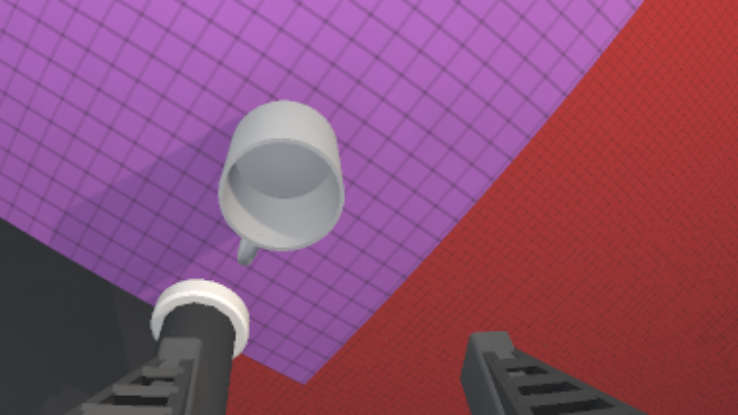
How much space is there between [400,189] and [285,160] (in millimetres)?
97

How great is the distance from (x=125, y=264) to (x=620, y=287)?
51.13 inches

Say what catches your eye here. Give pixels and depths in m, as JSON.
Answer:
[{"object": "mug", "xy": [281, 180], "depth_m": 0.469}]

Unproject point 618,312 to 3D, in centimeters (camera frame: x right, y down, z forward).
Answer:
(67.0, 27.4, 149.0)

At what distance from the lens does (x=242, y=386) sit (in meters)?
1.479

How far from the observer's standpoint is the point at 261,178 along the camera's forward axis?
466mm

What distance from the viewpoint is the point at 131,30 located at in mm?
403

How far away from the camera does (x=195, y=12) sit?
0.404 metres

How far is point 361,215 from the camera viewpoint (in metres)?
0.495

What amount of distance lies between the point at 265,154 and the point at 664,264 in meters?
1.311

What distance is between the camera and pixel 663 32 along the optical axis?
1145 mm

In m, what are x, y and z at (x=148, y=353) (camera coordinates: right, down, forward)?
(-0.358, 0.242, 0.914)

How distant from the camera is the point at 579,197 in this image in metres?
1.311

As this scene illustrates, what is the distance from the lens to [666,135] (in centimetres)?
126.0
